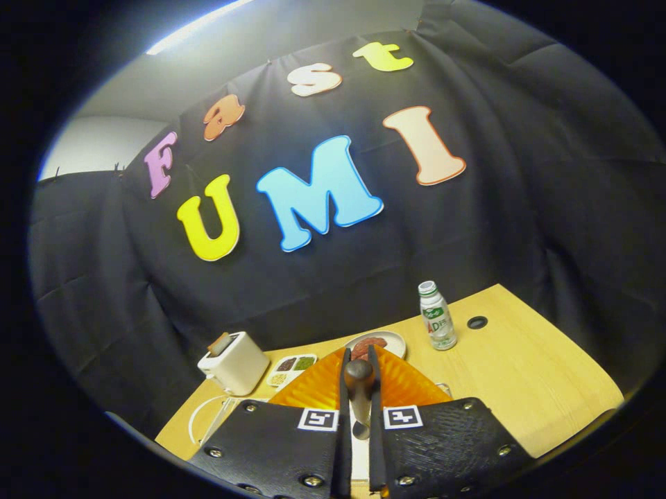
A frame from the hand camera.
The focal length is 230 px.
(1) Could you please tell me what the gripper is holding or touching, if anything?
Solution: A dark, rounded-ended object with a handle
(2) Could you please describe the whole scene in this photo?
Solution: A wide-angle camera looks past a gripper towards a light wooden table with several kitchen and food-related items on it. Behind the table hangs a black cloth decorated with large colourful letters, and a bright light shines on the ceiling at the upper left.
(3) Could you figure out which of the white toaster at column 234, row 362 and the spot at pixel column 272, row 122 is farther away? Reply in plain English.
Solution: Between the white toaster at column 234, row 362 and the spot at pixel column 272, row 122, the object deeper in the scene is the spot at pixel column 272, row 122.
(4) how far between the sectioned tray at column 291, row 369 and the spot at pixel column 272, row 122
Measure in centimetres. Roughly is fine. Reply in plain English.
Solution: The actual distance between the sectioned tray at column 291, row 369 and the spot at pixel column 272, row 122 is close to 91 cm.
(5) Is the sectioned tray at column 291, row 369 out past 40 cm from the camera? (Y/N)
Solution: Y
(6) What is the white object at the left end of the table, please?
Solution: A toaster with bread in it
